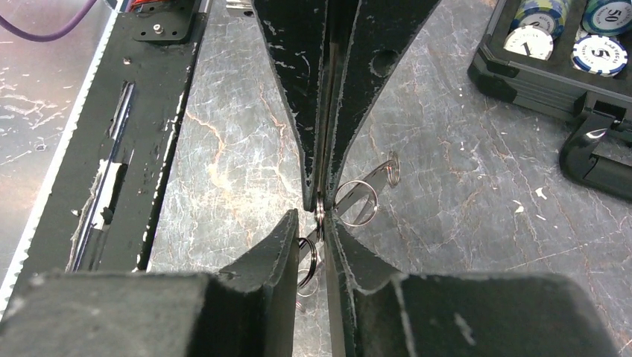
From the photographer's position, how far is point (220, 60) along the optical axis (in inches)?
14.51

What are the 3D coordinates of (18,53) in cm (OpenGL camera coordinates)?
(-36.9, 15.8, -39.9)

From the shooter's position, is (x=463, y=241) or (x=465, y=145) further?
(x=465, y=145)

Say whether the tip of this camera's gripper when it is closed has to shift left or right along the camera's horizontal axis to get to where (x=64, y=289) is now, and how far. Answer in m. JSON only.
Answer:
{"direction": "left", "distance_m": 0.024}

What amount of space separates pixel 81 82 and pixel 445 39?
41.8 centimetres

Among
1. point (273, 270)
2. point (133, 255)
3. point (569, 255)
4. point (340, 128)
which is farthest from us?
point (133, 255)

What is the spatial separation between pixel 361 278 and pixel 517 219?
262 mm

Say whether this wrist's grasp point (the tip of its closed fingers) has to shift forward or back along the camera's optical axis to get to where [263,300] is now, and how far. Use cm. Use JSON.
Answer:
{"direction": "back", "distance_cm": 9.9}

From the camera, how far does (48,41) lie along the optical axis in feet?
1.196

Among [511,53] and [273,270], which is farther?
[511,53]

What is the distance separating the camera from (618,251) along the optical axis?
10.22 inches

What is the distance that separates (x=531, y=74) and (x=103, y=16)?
1.603ft

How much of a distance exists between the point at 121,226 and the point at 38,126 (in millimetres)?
168

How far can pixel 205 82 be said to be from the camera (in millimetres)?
359

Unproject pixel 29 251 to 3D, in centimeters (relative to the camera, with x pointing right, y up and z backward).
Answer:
(-27.0, -6.8, -30.3)

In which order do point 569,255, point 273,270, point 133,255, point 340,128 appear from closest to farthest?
point 273,270, point 340,128, point 569,255, point 133,255

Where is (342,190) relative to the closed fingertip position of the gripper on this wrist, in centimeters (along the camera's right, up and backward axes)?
(2.8, 0.6, -15.0)

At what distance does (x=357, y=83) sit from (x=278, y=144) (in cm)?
22.7

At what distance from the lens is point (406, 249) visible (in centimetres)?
27.6

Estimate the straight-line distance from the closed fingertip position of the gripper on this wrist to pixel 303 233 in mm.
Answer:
143

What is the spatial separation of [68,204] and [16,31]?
7.47 inches

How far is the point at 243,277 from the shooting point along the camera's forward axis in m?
0.075

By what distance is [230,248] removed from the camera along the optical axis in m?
0.290

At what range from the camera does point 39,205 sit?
321mm

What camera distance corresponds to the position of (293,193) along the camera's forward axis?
0.303 meters

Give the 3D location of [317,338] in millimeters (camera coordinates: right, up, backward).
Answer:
(3, -128, -257)

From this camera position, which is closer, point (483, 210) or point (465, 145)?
point (483, 210)
